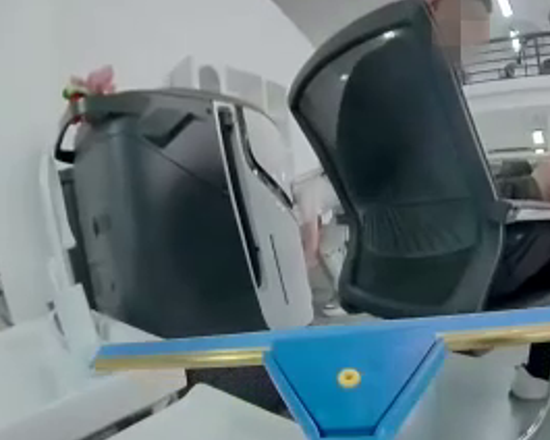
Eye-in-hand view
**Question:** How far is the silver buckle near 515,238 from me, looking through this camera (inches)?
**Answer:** not found

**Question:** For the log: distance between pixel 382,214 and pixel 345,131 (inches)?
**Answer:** 8.0

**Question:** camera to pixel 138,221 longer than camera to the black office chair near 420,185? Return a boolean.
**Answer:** true

